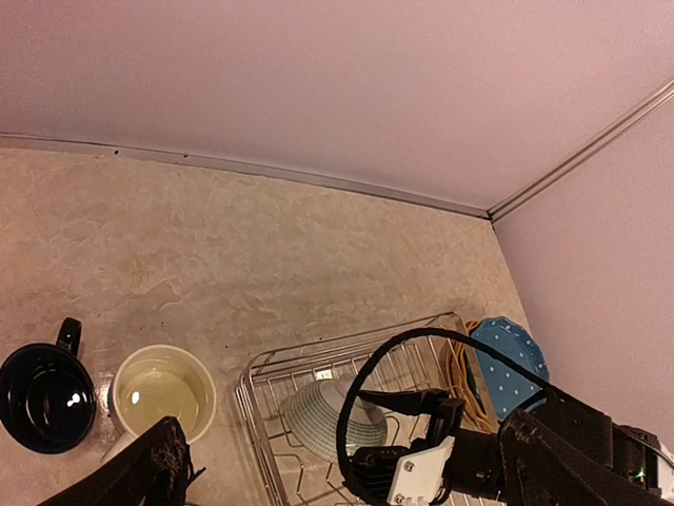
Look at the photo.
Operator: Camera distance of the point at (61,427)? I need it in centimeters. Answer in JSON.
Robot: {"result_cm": 25.7}
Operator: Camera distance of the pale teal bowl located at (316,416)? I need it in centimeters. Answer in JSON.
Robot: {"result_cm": 32.2}
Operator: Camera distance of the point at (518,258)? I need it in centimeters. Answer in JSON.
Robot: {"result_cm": 90.6}
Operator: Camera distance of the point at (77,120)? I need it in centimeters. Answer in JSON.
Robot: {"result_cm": 39.1}
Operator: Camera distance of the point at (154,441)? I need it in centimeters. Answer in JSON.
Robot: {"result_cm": 7.8}
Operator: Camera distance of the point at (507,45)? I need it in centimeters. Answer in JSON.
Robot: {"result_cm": 44.2}
